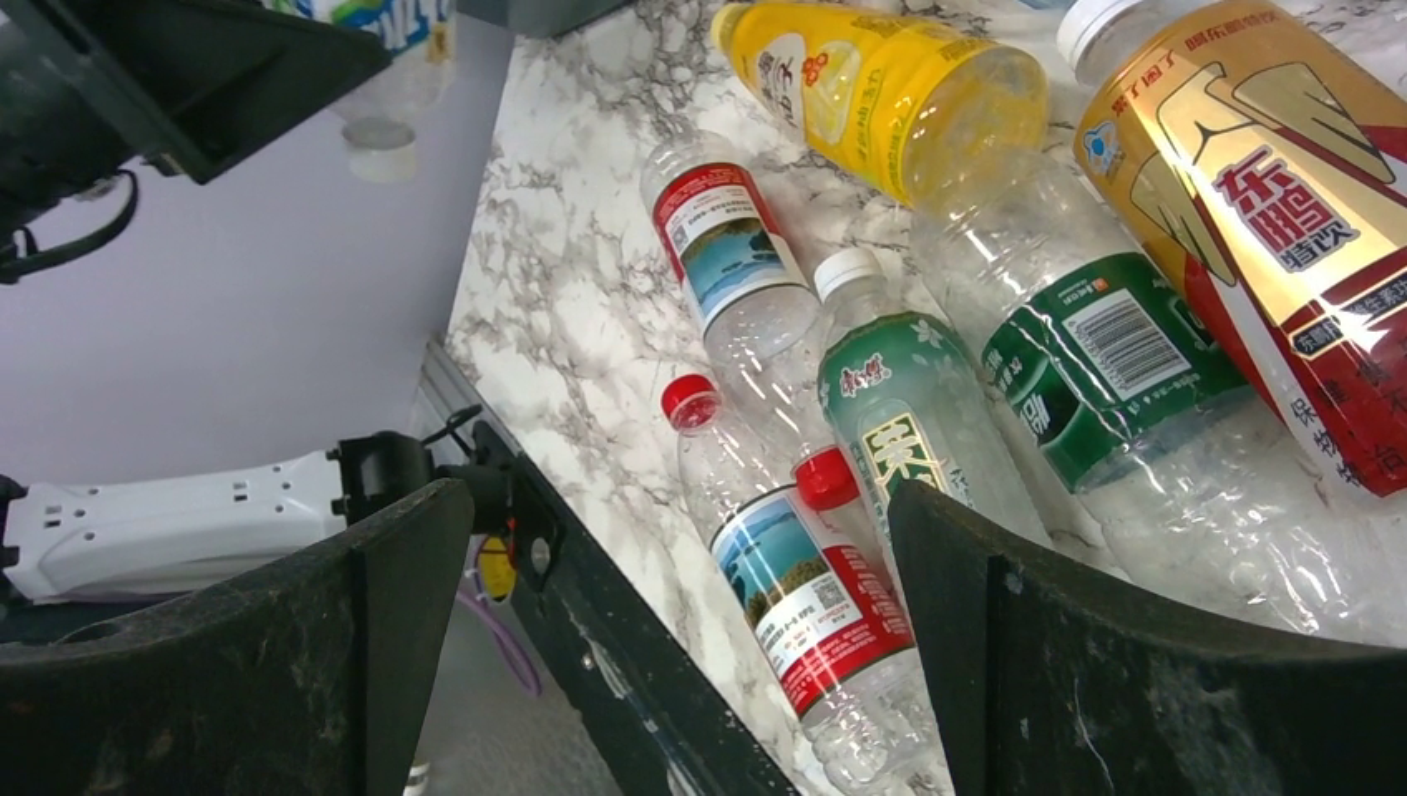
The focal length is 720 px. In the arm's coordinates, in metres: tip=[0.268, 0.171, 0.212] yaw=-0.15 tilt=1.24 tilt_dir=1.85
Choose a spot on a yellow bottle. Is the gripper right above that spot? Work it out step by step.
Yellow bottle: pixel (901, 95)
Where the gripper would land: (1087, 497)
Gap right in the image ≈ -0.023 m
Gap up in the image ≈ 0.149 m
Image right, in the arm's axes = (cos(yaw), sin(yaw)) = (cos(-0.15), sin(-0.15)) = (0.989, -0.149)
Image up, in the arm's axes = (-sin(yaw), cos(yaw)) = (0.149, 0.989)
Move = gap right × image right + gap up × image up = -0.023 × (0.989, -0.149) + 0.149 × (0.149, 0.989) = (-0.001, 0.151) m
New position = tip + move = (0.268, 0.171) + (-0.001, 0.151) = (0.267, 0.322) m
Distance to move = √((-0.001)² + 0.151²) = 0.151 m
Lined up (within 0.02 m)? 0.151 ≥ 0.02, so no
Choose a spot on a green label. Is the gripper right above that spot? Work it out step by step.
Green label: pixel (1105, 360)
Where the gripper would land: (1087, 497)
Gap right in the image ≈ 0.034 m
Gap up in the image ≈ 0.040 m
Image right, in the arm's axes = (cos(yaw), sin(yaw)) = (cos(-0.15), sin(-0.15)) = (0.989, -0.149)
Image up, in the arm's axes = (-sin(yaw), cos(yaw)) = (0.149, 0.989)
Move = gap right × image right + gap up × image up = 0.034 × (0.989, -0.149) + 0.040 × (0.149, 0.989) = (0.040, 0.034) m
New position = tip + move = (0.268, 0.171) + (0.040, 0.034) = (0.308, 0.205) m
Distance to move = √(0.040² + 0.034²) = 0.052 m
Lined up (within 0.02 m)? 0.052 ≥ 0.02, so no
